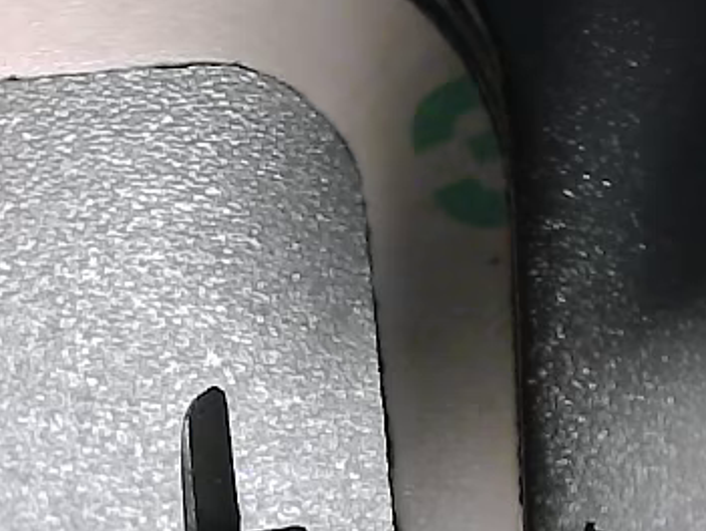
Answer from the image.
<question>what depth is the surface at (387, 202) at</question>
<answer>About 10.5 centimetres.</answer>
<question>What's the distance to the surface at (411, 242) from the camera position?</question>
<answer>About 10.6 centimetres.</answer>
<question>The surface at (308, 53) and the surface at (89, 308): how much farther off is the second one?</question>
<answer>About 4.7 centimetres.</answer>
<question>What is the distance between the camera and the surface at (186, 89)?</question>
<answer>About 13.6 centimetres.</answer>
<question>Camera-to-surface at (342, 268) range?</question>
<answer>About 14.3 centimetres.</answer>
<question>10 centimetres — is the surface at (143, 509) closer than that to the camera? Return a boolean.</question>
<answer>False</answer>
